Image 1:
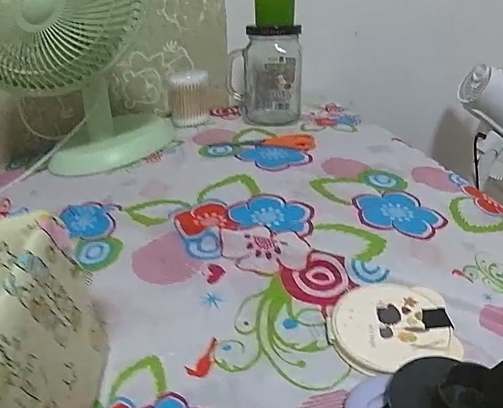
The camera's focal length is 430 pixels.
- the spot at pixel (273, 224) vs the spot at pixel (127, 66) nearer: The spot at pixel (273, 224).
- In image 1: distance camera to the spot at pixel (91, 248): 339 millimeters.
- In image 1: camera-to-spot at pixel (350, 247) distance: 314 millimeters.
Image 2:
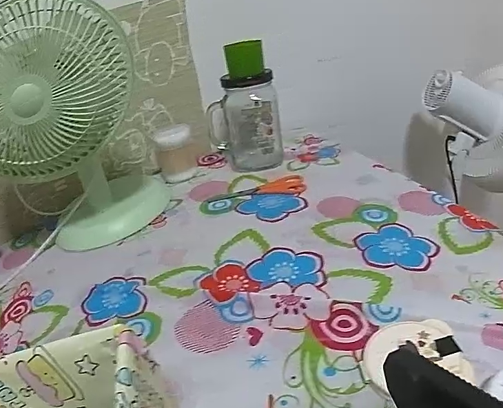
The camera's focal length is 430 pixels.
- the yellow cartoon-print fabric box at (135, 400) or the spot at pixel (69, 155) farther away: The spot at pixel (69, 155).
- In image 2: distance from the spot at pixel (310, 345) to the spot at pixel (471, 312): 139 millimeters.
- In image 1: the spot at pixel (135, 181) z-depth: 449 millimeters.
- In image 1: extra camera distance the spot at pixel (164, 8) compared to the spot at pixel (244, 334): 348 millimeters.
